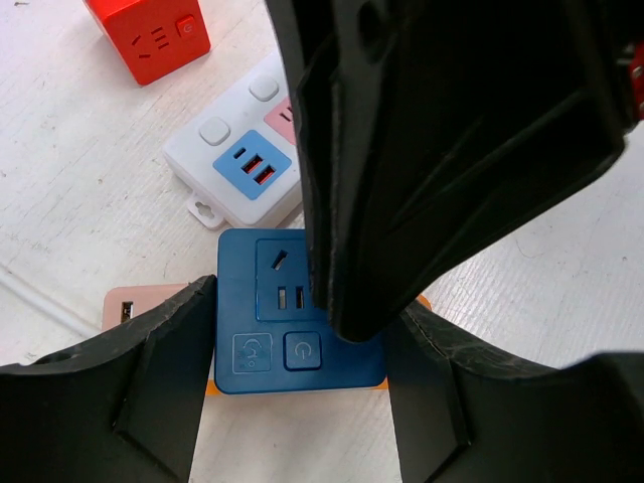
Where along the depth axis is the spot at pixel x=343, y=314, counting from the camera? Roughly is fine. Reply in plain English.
Seen from the camera, the spot at pixel x=343, y=314 lies at a depth of 10cm.

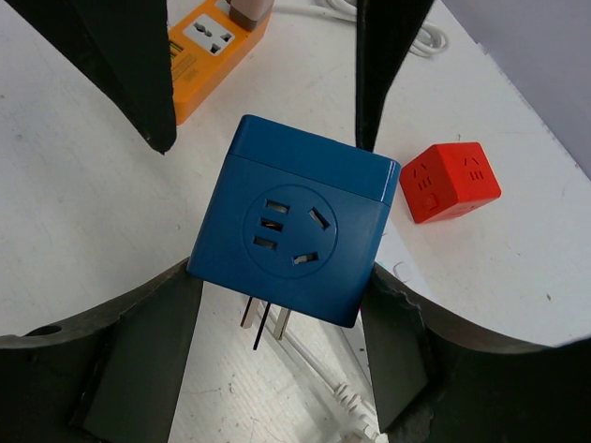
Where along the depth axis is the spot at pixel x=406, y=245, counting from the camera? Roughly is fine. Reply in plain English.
Seen from the camera, the spot at pixel x=406, y=245 lies at a depth of 35cm.

